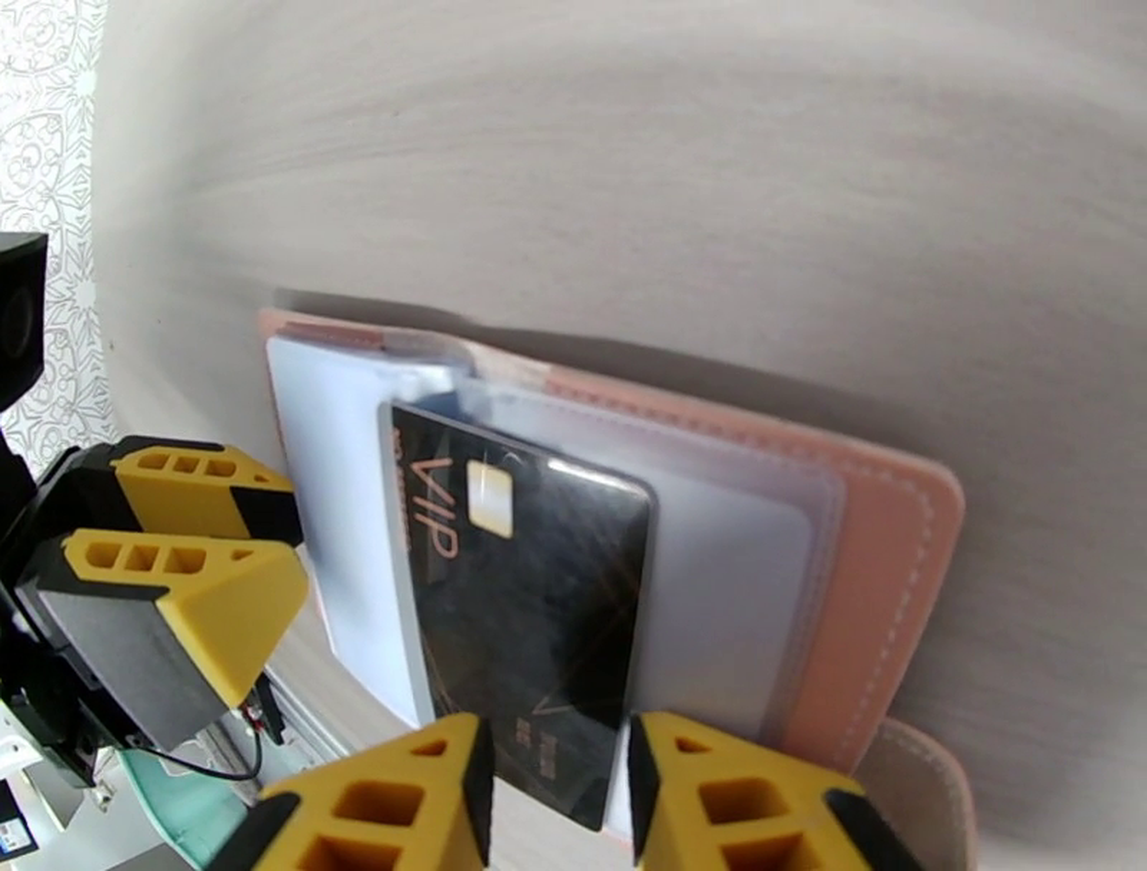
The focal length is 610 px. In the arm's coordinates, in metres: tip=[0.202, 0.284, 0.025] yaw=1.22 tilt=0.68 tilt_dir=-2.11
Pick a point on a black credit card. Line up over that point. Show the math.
Black credit card: at (531, 600)
Spot straight below the gripper: (598, 730)
Error right in the picture ≈ -0.013 m
Error up in the picture ≈ 0.023 m
Picture right, in the arm's axes = (cos(yaw), sin(yaw)) = (cos(1.22), sin(1.22)) = (0.344, 0.939)
Picture up, in the arm's axes = (-sin(yaw), cos(yaw)) = (-0.939, 0.344)
Move = error right × picture right + error up × picture up = -0.013 × (0.344, 0.939) + 0.023 × (-0.939, 0.344) = (-0.026, -0.004) m
Target = tip + move = (0.202, 0.284) + (-0.026, -0.004) = (0.176, 0.280) m
Distance to move = √((-0.026)² + (-0.004)²) = 0.026 m
Already lined up (within 0.02 m)? 0.026 ≥ 0.02, so no
